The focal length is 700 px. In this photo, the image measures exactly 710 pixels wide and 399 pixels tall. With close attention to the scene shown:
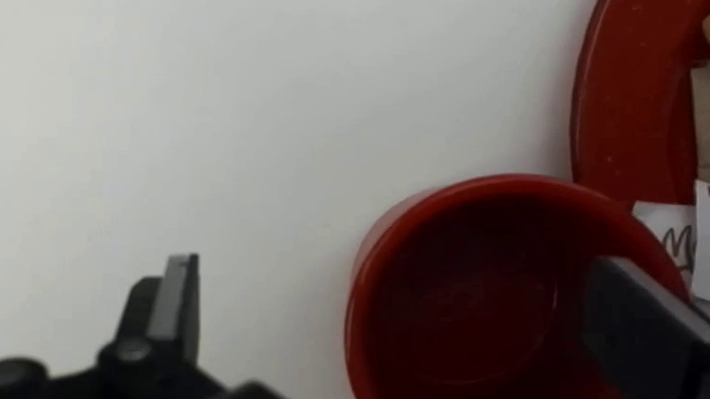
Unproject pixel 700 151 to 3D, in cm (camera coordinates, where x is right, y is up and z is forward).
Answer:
(12.3, 1.7, 27.3)

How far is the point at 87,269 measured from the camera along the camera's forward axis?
276mm

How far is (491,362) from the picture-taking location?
0.924ft

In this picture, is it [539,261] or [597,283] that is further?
[539,261]

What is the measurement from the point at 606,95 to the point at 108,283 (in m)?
0.20

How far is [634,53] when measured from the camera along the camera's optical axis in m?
0.26

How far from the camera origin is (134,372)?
4.16 inches

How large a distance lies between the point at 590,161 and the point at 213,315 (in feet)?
0.50

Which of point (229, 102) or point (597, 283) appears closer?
point (597, 283)

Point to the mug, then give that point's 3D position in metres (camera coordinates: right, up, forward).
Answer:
[463, 299], at (0.041, -0.039, 0.280)

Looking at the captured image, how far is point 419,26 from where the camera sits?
276 millimetres

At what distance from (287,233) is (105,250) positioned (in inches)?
2.97

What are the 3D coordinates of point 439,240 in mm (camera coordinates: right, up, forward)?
(32, -16, 277)

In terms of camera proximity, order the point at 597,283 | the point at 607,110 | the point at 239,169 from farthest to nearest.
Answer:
1. the point at 239,169
2. the point at 607,110
3. the point at 597,283

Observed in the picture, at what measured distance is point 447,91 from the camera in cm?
27.8

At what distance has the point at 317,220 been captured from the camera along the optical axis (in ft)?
0.92

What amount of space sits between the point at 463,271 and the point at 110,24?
0.17 metres

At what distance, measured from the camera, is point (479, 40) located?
0.911 feet
